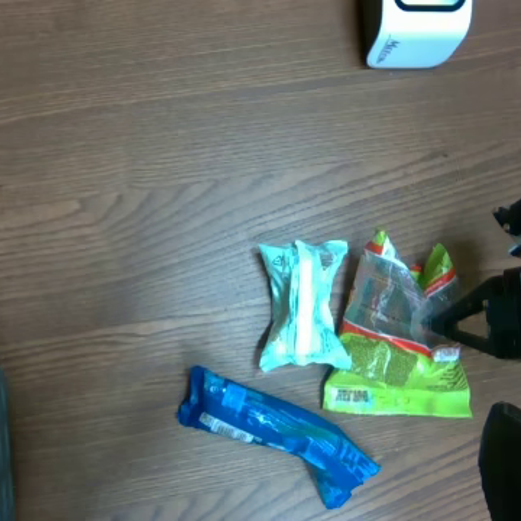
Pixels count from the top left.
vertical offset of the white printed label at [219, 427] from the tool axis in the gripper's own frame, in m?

Shift 0.233 m down.

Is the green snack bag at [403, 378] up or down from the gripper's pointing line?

Move the gripper down.

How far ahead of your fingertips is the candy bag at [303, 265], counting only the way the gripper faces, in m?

About 0.297 m along the axis.

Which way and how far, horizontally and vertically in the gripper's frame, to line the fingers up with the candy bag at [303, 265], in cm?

Move 6.7 cm right and 11.2 cm down.

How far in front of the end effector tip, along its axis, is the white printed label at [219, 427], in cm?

The white printed label at [219, 427]: 22.8 cm.

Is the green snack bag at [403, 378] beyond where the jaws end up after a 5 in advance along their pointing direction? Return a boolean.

True

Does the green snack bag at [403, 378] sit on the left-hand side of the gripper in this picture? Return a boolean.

False

